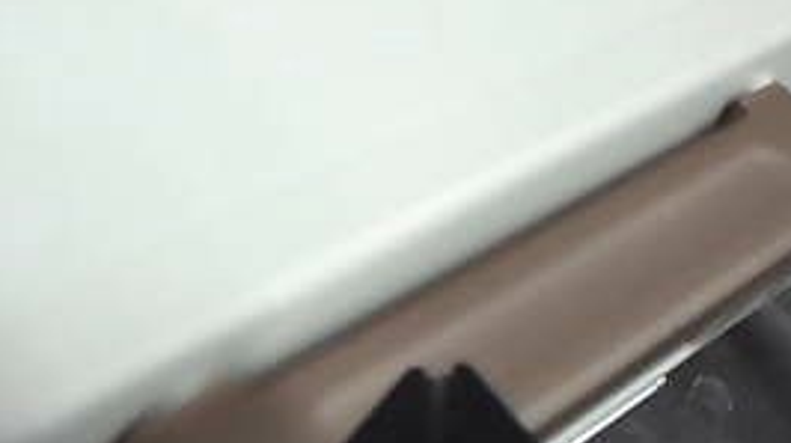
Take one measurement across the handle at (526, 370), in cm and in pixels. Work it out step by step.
True size ≈ 2.6 cm
Endpoints: (470, 264), (558, 430)
Apparent size = √((558 − 470)² + (430 − 264)²) = 188 px
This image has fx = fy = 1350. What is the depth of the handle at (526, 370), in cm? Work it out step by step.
Depth = focal length × true size / apparent size = 1350 × 2.6 / 188 = 18.7 cm
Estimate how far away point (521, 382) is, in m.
0.18
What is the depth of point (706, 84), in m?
0.22
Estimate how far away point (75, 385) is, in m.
0.15
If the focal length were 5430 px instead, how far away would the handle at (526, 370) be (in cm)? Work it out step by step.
Depth = focal length × true size / apparent size = 5430 × 2.6 / 188 = 75.1 cm
